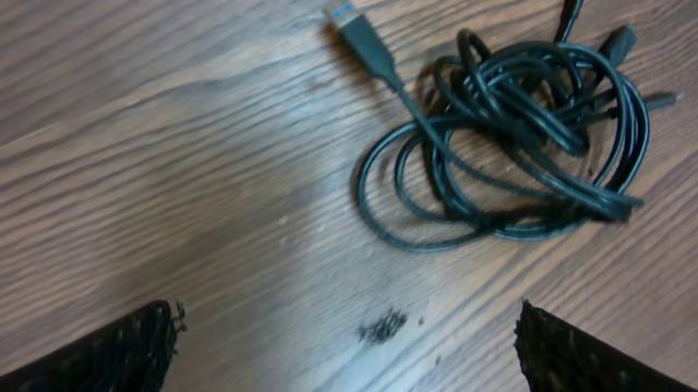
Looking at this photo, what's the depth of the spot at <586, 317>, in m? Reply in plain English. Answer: 0.222 meters.
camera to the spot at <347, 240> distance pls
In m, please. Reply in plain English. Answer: The depth is 0.186 meters.
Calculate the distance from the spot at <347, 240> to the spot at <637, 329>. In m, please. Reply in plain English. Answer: Straight line: 0.206 meters.
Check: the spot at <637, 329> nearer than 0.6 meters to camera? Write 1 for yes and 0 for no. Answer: 1
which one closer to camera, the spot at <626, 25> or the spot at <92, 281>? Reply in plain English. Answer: the spot at <92, 281>
